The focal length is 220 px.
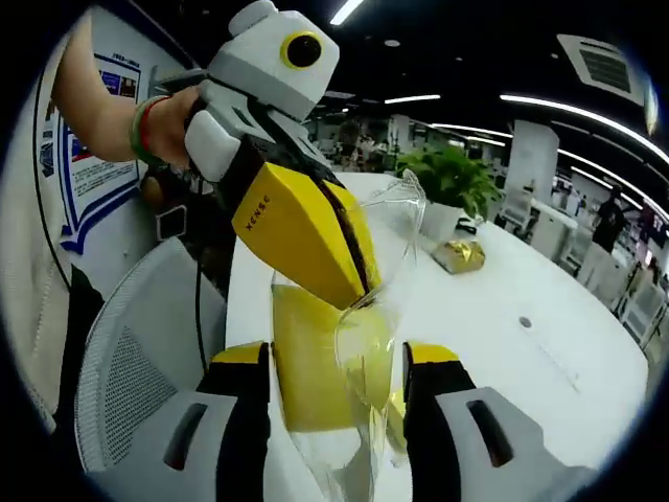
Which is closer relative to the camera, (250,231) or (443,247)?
(250,231)

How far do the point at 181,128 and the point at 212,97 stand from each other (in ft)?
0.185

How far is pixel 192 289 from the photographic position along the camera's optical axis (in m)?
0.314

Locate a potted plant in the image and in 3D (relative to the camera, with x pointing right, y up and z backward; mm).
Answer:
[450, 178], at (344, 211, -580)

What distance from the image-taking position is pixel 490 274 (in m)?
0.530

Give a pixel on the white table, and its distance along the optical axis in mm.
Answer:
(502, 314), 385 mm

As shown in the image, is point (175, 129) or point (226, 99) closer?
point (226, 99)

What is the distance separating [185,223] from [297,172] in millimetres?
1809

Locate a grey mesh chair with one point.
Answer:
(136,356)

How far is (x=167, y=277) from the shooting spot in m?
0.266

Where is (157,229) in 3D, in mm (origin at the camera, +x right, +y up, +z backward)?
(-1475, 155, -1381)

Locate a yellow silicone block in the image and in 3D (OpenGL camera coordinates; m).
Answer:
(305, 361), at (-0.013, -0.048, -0.085)

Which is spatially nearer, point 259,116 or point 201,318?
point 259,116

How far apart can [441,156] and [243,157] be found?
690 millimetres

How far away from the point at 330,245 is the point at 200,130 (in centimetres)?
7.2

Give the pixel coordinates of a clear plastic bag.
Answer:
[392,241]

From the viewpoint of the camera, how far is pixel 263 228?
0.068 m

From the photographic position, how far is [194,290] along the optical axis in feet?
1.043

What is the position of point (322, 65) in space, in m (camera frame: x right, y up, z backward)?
(-0.009, 0.122, -0.109)

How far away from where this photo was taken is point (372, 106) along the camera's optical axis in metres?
4.904

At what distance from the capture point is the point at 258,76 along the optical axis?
9.3 cm

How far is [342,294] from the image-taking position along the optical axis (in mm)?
66
